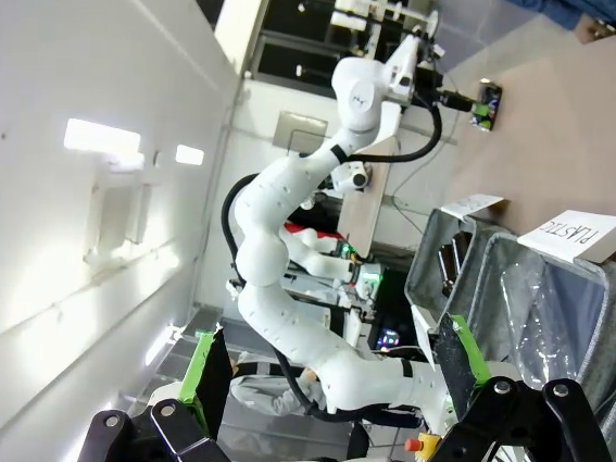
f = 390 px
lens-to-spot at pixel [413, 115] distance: 3.09m.
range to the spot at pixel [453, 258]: 0.84m.
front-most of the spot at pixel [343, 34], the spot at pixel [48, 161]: The spot at pixel [48, 161].
